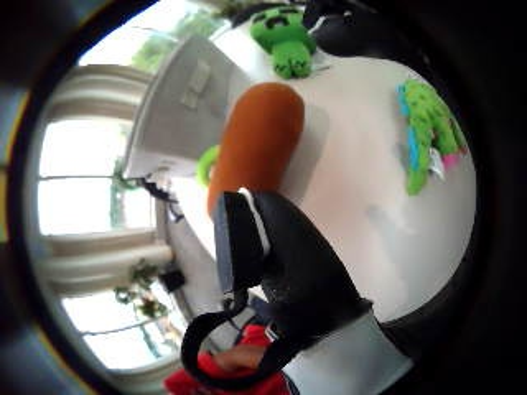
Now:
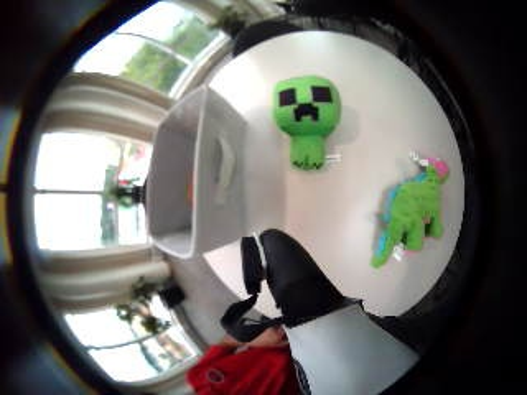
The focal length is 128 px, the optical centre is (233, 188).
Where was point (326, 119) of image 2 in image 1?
[295, 22]
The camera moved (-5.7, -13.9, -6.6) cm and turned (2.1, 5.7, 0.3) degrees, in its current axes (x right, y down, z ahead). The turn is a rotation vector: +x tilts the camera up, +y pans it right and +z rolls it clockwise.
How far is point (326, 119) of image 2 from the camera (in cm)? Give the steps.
Same point in image 1: (295, 22)
Lens distortion: too large to triangulate
Estimated depth ≈ 15.5 cm
